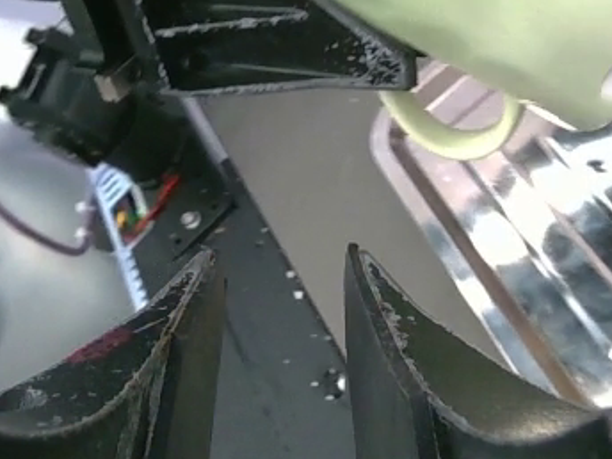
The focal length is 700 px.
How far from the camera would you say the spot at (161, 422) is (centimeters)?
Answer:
7.7cm
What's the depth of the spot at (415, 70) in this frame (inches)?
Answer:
7.9in
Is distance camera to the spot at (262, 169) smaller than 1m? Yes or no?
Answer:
yes
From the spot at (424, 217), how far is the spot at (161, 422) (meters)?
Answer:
0.360m
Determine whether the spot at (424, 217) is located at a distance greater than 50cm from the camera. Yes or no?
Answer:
no
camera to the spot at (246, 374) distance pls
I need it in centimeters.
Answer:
47.0cm
